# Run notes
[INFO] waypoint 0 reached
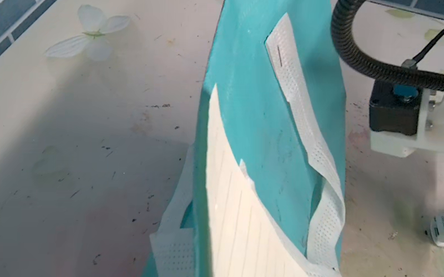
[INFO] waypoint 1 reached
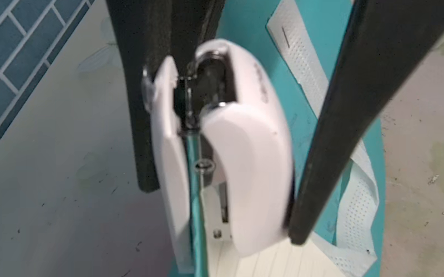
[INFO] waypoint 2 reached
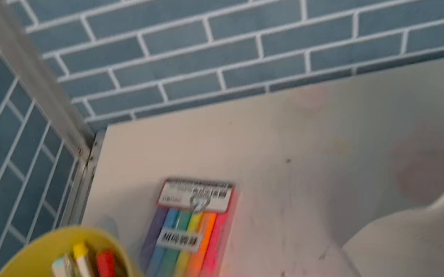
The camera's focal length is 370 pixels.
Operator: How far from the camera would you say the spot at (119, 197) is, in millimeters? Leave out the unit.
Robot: 494
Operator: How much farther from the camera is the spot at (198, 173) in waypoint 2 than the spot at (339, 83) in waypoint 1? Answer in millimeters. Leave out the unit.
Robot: 413
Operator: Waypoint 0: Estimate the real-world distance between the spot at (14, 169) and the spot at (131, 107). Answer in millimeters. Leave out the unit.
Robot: 132
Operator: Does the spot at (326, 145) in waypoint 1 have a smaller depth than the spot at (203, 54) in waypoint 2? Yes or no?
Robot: Yes
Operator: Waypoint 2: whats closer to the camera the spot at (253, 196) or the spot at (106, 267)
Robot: spot at (106, 267)
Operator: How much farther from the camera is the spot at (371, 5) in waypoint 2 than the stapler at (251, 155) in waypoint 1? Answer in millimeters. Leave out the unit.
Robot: 378
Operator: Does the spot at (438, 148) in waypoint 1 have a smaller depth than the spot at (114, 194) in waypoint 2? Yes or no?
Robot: Yes
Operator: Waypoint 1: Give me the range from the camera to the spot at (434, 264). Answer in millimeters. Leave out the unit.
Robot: 297
